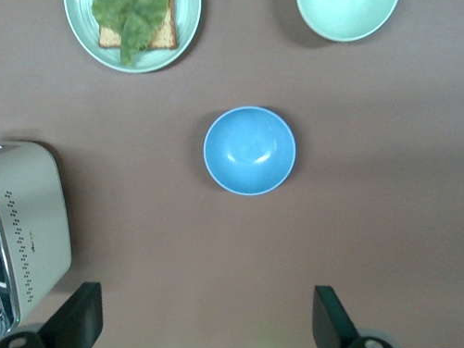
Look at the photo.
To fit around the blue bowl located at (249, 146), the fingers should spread 13.6 cm.
